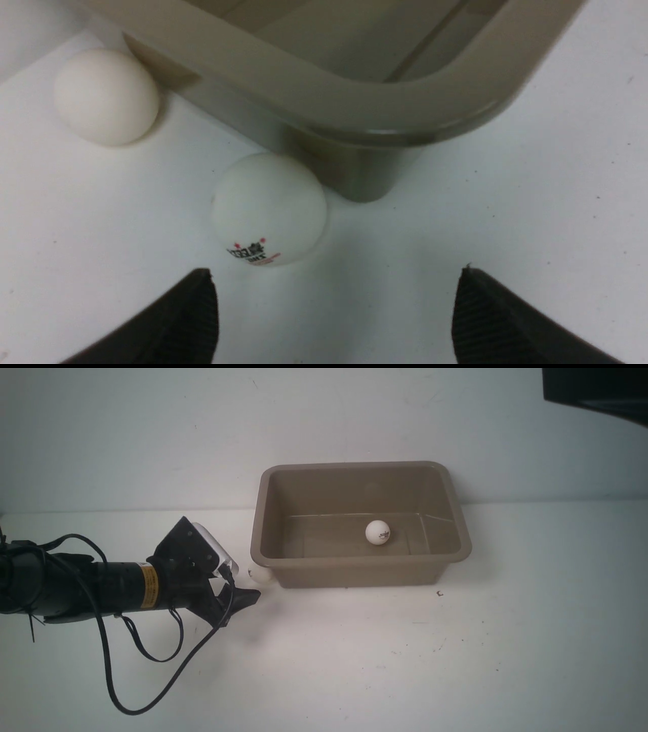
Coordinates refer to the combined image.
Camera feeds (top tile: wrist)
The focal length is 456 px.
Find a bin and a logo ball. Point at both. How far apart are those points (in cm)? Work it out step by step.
Bin: pixel (324, 105), depth ≈ 9.7 cm
Logo ball: pixel (269, 208), depth ≈ 14.8 cm
Offset across the image ≈ 3.0 cm
Depth offset = 14.8 − 9.7 = 5.1 cm
Total distance = √(offset across the image² + depth offset²) = √(3.0² + 5.1²) = 5.9 cm
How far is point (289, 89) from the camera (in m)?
0.10
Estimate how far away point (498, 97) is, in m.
0.10
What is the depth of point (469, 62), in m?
0.10
